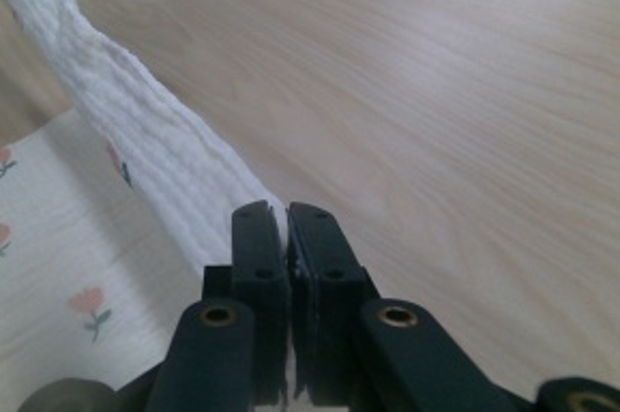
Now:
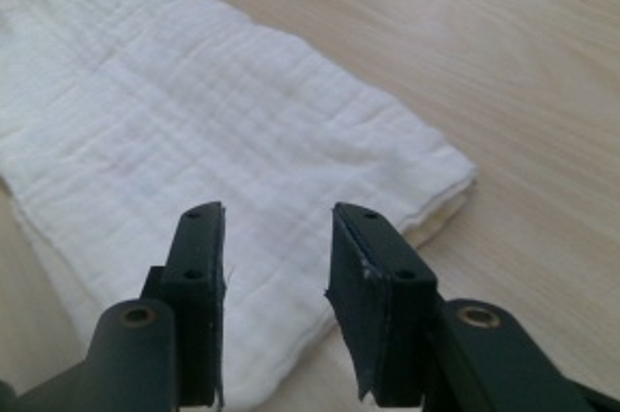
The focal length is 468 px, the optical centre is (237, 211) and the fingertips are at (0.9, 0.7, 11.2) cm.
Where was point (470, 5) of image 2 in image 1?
[410, 185]
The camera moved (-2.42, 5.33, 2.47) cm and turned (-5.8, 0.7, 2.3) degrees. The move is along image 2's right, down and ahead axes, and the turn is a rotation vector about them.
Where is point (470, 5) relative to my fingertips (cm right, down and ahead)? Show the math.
Match in image 1: (410, 185)
Lens distortion: small
Corrected for the turn = (410, 185) rotated by (5.8, -0.7, -2.3) degrees = (403, 130)
Disparity in y = 130 - 5 = 125 px
Pixels from centre = 130 - 211 = -81 px
Depth = (focal length * move down - pixels from centre * move ahead) / disparity = (468 * 5.33 - (-81) * 2.47) / 125 = (2494.44 - (-200.07)) / 125 = 2694.51 / 125 = 21.6 cm
Right of the camera ~ 10.9 cm
Down from the camera ~ -9.6 cm
From the fingertips = (right, down, depth) - fingertips = (10.9, -9.6, 21.6) - (0.9, 0.7, 11.2) = (10.0, -10.3, 10.4) cm
Is that point where the fingertips would close? no
